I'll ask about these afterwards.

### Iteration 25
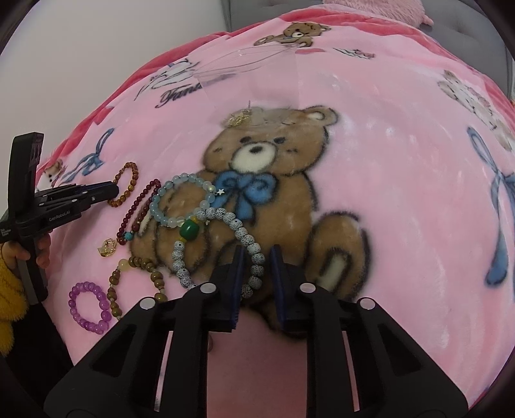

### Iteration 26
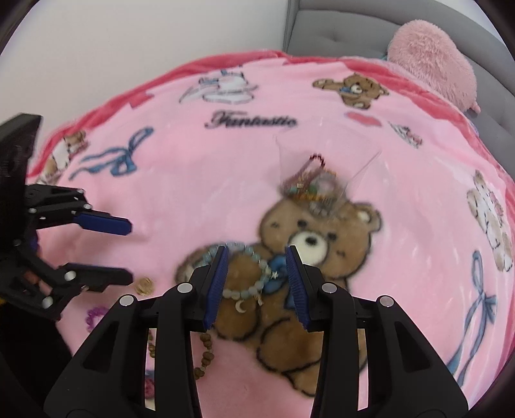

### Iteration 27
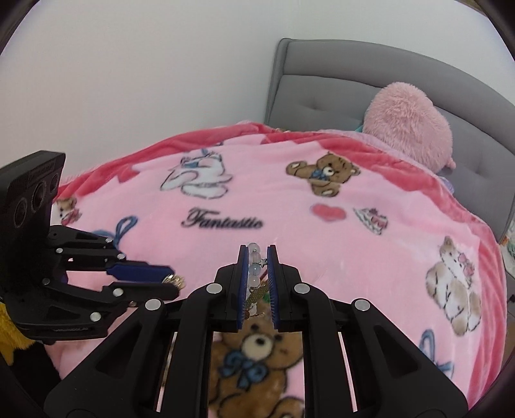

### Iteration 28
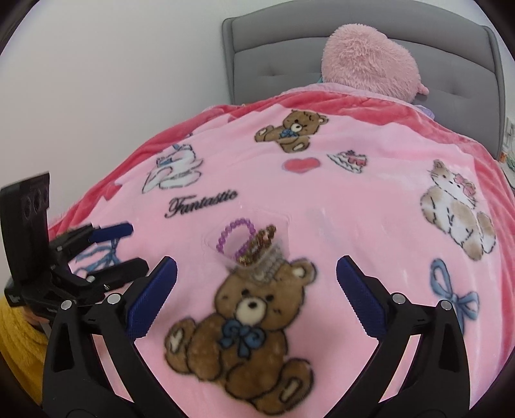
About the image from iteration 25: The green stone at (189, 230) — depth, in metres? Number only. 0.136
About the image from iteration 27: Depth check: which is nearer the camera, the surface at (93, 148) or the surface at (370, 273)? surface at (370, 273)
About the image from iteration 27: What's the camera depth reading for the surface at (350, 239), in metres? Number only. 0.361
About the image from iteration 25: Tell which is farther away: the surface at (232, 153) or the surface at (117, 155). surface at (117, 155)
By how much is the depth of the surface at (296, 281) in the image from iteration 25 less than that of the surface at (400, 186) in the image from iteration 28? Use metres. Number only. 0.224
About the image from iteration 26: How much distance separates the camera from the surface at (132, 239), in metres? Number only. 0.196
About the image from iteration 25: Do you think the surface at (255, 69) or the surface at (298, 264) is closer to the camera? surface at (298, 264)
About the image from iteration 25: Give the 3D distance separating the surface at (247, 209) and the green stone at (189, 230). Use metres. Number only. 0.044
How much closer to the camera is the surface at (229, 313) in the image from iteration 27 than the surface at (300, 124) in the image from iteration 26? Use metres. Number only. 0.258
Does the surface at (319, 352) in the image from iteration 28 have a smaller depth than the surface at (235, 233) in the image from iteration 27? yes
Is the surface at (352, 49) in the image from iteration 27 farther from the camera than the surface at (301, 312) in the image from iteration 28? yes
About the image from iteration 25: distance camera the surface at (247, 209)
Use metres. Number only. 0.140
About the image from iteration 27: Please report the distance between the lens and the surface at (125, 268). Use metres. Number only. 0.130
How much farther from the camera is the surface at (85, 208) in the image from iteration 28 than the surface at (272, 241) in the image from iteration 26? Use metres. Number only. 0.295
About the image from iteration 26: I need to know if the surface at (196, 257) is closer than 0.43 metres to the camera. yes
